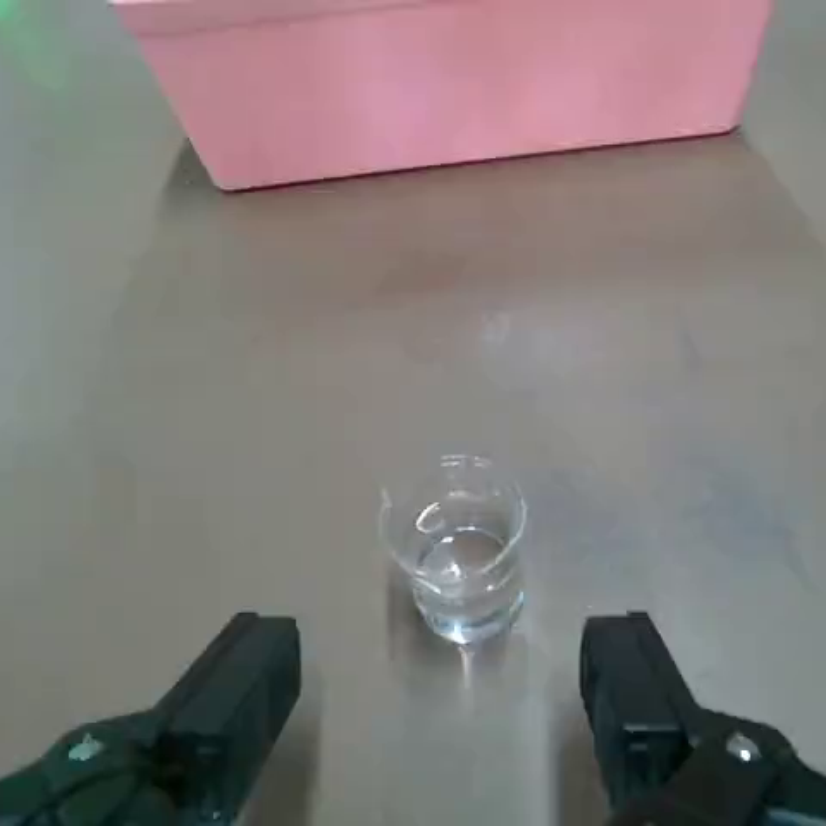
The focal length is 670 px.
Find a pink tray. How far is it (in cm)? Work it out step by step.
Pixel: (288, 90)
Edges: (166, 94), (744, 94)
Size in the image = 744 - 166 = 578 px
True size ≈ 29.9 cm
Distance from the camera = focal length × true size / size in the image = 670 × 29.9 / 578 = 34.7 cm
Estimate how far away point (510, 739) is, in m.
0.184
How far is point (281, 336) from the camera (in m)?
0.298
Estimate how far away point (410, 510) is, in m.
0.234
